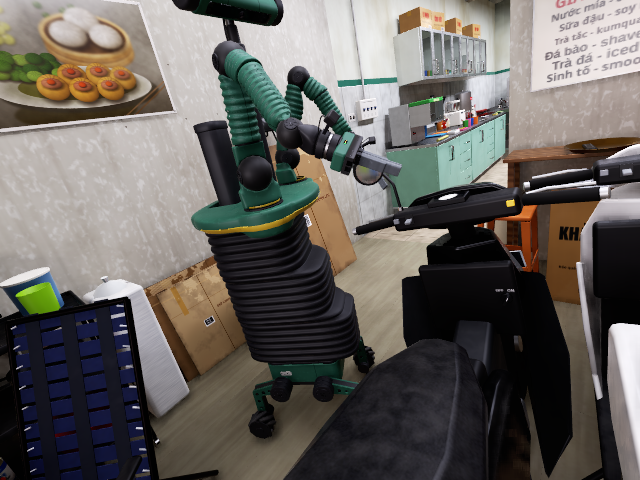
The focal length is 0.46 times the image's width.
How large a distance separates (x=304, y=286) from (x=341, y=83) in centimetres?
255.1

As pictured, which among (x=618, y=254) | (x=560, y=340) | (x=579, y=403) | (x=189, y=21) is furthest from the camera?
(x=189, y=21)

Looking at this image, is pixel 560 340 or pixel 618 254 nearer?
pixel 560 340

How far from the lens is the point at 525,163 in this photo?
2162 mm

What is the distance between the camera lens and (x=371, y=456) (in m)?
0.488

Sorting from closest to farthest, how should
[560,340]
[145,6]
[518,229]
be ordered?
[560,340] → [145,6] → [518,229]

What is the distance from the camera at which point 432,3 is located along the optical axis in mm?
4394

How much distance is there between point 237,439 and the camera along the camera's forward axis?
4.699ft

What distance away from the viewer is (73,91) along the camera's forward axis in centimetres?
149.7

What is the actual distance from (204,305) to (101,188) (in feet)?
2.922

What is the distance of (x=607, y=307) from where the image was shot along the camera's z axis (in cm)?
99.7

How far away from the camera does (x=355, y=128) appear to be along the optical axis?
10.708 feet

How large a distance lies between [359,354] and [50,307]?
4.446 feet

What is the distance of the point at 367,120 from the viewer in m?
3.419

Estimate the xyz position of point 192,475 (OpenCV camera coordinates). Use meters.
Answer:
(-0.464, 0.856, 1.108)

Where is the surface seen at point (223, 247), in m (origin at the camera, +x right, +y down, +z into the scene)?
(-0.363, 0.028, 1.145)

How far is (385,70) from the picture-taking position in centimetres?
361.0

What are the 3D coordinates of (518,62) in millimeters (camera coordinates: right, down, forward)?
(1287, -1151, 1975)

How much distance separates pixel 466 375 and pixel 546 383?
19.85 inches

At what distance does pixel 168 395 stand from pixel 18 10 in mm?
1943

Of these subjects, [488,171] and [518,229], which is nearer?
[518,229]

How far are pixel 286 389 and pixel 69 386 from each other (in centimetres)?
76.0

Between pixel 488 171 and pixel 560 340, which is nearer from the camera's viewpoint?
pixel 560 340
